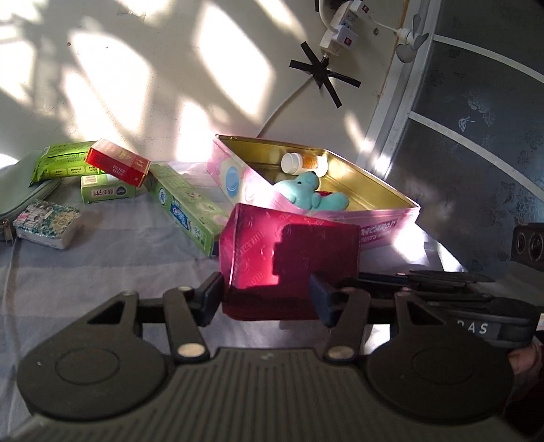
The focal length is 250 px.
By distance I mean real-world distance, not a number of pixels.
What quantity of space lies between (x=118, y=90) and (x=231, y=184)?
28.3 cm

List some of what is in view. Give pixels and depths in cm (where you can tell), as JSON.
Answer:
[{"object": "open pink Macaron biscuit tin", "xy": [377, 224], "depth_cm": 33.8}, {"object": "white pill bottle", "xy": [302, 162], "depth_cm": 55.6}, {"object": "red cigarette box", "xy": [117, 163], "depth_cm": 28.1}, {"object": "magenta embossed zip pouch", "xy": [289, 258], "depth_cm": 14.0}, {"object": "taped cable", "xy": [323, 71]}, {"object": "long green box", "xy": [185, 207], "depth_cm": 28.3}]

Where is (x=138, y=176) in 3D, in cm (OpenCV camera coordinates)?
(-16.5, -5.6, 30.1)

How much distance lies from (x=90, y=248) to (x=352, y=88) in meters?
0.684

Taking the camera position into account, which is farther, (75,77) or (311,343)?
(75,77)

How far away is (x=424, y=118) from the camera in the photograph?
1.934 ft

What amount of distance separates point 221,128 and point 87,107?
0.284 m

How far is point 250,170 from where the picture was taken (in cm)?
32.8

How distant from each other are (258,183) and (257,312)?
20.0cm

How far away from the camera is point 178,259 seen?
251mm

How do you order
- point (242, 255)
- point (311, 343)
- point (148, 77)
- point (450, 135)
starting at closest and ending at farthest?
point (242, 255) < point (311, 343) < point (148, 77) < point (450, 135)

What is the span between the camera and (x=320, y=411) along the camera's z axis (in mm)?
40

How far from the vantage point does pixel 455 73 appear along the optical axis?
1.537 feet

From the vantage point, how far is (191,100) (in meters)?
0.446

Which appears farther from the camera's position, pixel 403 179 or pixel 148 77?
pixel 403 179

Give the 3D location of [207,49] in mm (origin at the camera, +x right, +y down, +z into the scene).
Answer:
(-110, -322, 395)

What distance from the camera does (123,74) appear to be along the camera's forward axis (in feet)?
1.152

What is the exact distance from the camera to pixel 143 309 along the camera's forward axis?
91mm
